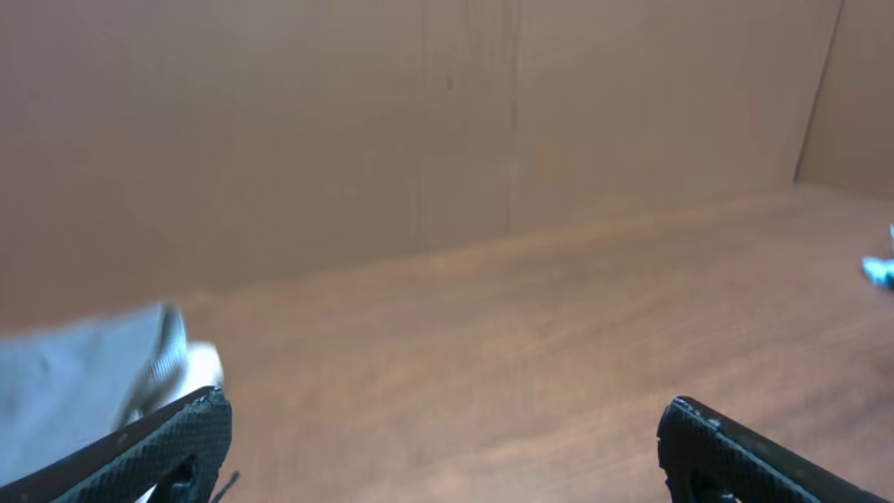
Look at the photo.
<question>For alignment with the grey shorts near (70, 370), would you move the gripper left or right?</question>
<answer>left</answer>
<question>What's the forward offset of the grey shorts near (70, 370) from the fingertips along the tool axis in cm?</question>
<answer>15.9</answer>
